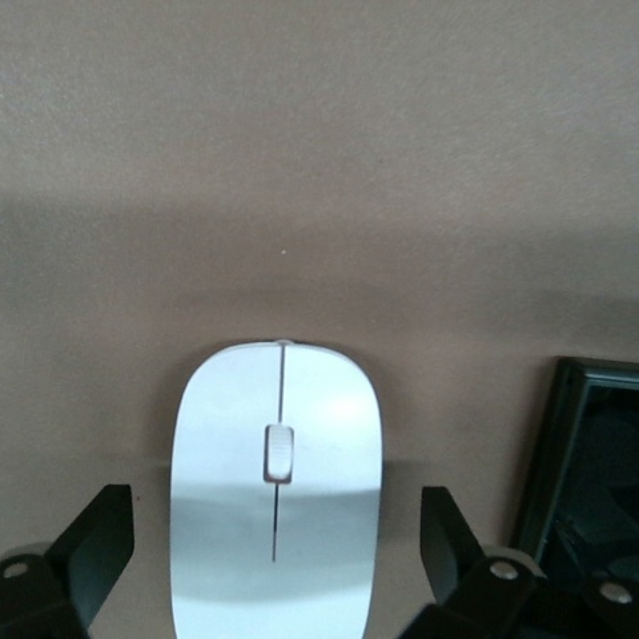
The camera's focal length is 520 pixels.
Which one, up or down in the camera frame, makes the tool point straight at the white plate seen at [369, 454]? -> white plate not found
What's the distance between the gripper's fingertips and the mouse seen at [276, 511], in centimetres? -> 3.6
